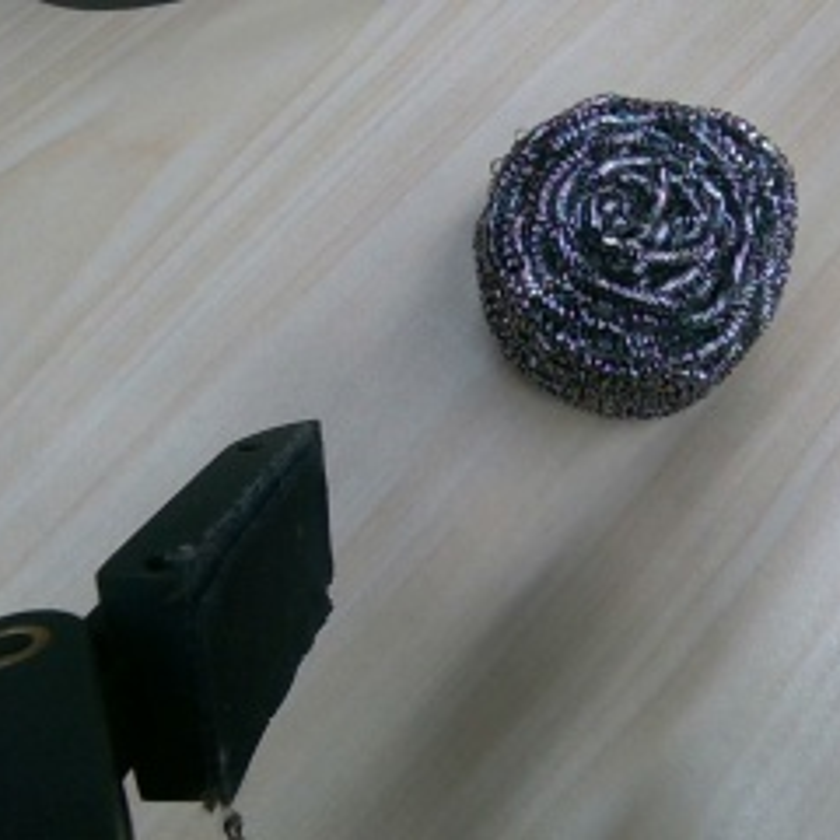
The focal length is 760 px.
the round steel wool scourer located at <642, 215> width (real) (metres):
0.054
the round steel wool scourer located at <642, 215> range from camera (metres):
0.128
